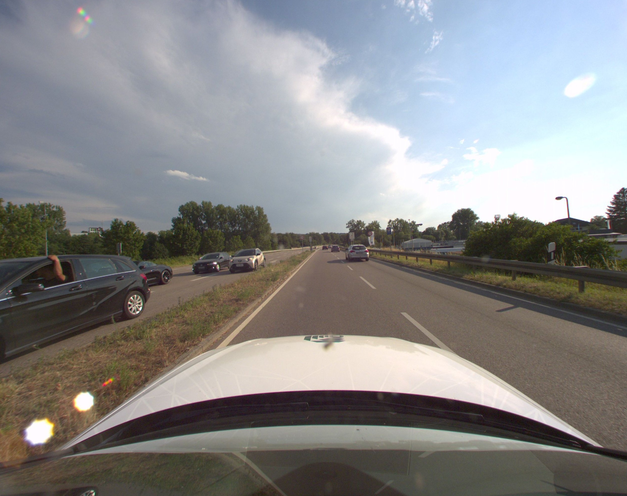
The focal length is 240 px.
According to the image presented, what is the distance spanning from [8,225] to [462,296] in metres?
41.0

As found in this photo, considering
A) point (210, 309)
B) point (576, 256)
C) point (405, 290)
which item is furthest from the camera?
point (576, 256)

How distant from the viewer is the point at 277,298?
719 cm

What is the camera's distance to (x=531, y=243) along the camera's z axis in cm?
1002

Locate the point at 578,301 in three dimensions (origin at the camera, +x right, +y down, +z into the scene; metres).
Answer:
(5.75, 1.14, 5.09)

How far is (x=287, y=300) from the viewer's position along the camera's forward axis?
6781mm

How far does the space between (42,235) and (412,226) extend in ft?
148

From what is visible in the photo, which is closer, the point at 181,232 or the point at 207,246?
the point at 181,232

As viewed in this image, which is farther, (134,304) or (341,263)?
(341,263)

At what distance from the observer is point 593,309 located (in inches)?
181

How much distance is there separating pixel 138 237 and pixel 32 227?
1504 cm

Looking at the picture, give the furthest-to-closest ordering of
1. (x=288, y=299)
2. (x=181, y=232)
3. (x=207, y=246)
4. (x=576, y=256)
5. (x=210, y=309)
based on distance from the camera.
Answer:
(x=207, y=246), (x=181, y=232), (x=576, y=256), (x=288, y=299), (x=210, y=309)

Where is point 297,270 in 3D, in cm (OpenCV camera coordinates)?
(-101, 137, 1521)

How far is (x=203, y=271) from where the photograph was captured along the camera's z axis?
1675cm

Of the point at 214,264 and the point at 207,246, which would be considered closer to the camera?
the point at 214,264

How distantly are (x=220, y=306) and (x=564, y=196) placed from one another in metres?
23.0

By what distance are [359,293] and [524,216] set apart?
9568 millimetres

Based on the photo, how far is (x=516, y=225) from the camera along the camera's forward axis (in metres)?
11.2

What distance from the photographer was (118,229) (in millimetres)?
41418

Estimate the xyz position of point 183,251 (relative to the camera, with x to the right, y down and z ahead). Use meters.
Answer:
(-29.09, 0.84, 54.99)

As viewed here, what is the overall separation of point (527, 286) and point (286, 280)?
27.5ft

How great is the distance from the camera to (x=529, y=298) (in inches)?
237

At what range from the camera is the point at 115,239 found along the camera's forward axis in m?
41.1
